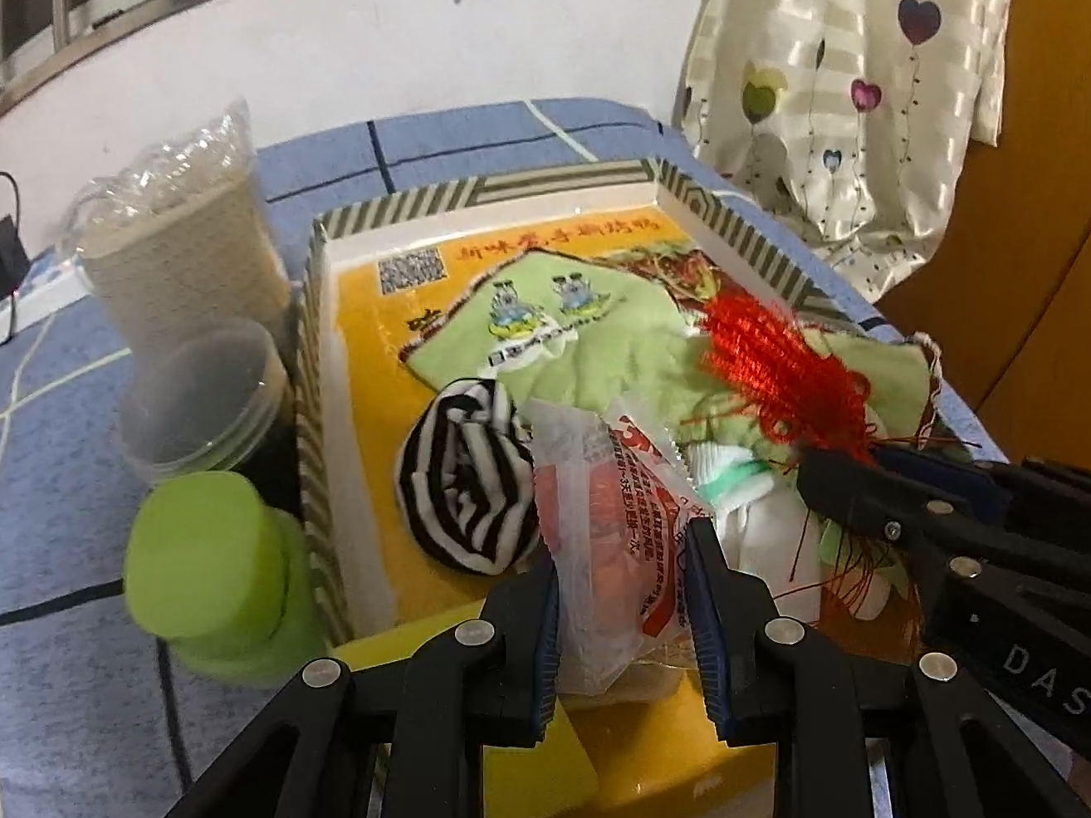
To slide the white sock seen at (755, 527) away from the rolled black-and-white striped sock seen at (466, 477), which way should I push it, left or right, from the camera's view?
right
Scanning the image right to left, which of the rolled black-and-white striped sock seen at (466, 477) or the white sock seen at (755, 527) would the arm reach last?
the rolled black-and-white striped sock
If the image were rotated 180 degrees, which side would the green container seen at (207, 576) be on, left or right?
right
